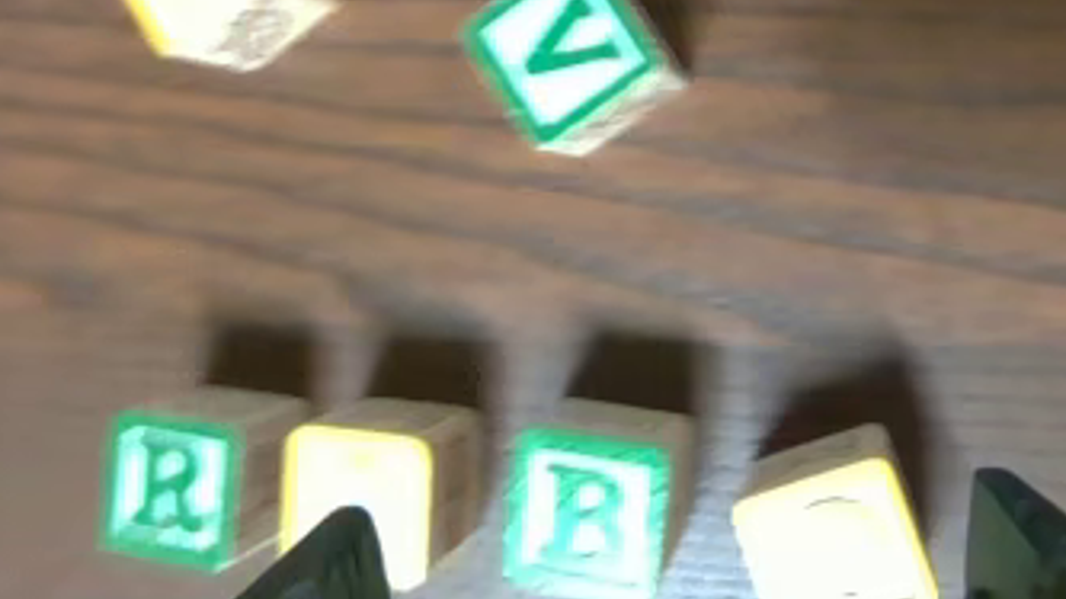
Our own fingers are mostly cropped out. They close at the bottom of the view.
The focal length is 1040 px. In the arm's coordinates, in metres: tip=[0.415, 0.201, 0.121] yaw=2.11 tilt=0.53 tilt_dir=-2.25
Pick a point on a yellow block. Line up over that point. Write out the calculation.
Yellow block: pixel (824, 514)
Where the gripper would land: (767, 405)
Gap right in the image ≈ 0.013 m
Gap up in the image ≈ -0.015 m
Image right, in the arm's axes = (cos(yaw), sin(yaw)) = (cos(2.11), sin(2.11)) = (-0.513, 0.858)
Image up, in the arm's axes = (-sin(yaw), cos(yaw)) = (-0.858, -0.513)
Move = gap right × image right + gap up × image up = 0.013 × (-0.513, 0.858) + (-0.015) × (-0.858, -0.513) = (0.006, 0.019) m
Goal = tip + move = (0.415, 0.201) + (0.006, 0.019) = (0.421, 0.220) m
Length of the move = √(0.006² + 0.019²) = 0.01992 m
Lined up before the move (within 0.02 m)? 0.01992 < 0.02, so yes
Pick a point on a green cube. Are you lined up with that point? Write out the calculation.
Green cube: pixel (574, 62)
Where the gripper would land: (767, 405)
Gap right in the image ≈ -0.034 m
Gap up in the image ≈ 0.068 m
Image right, in the arm's axes = (cos(yaw), sin(yaw)) = (cos(2.11), sin(2.11)) = (-0.513, 0.858)
Image up, in the arm's axes = (-sin(yaw), cos(yaw)) = (-0.858, -0.513)
Move = gap right × image right + gap up × image up = -0.034 × (-0.513, 0.858) + 0.068 × (-0.858, -0.513) = (-0.041, -0.064) m
Goal = tip + move = (0.415, 0.201) + (-0.041, -0.064) = (0.374, 0.137) m
Length of the move = √((-0.041)² + (-0.064)²) = 0.076 m
Lined up (within 0.02 m)? 0.076 ≥ 0.02, so no
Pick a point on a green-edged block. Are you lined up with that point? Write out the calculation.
Green-edged block: pixel (177, 456)
Where the gripper would land: (767, 405)
Gap right in the image ≈ -0.120 m
Gap up in the image ≈ -0.011 m
Image right, in the arm's axes = (cos(yaw), sin(yaw)) = (cos(2.11), sin(2.11)) = (-0.513, 0.858)
Image up, in the arm's axes = (-sin(yaw), cos(yaw)) = (-0.858, -0.513)
Move = gap right × image right + gap up × image up = -0.120 × (-0.513, 0.858) + (-0.011) × (-0.858, -0.513) = (0.071, -0.097) m
Goal = tip + move = (0.415, 0.201) + (0.071, -0.097) = (0.486, 0.104) m
Length of the move = √(0.071² + (-0.097)²) = 0.120 m
Lined up (within 0.02 m)? 0.120 ≥ 0.02, so no
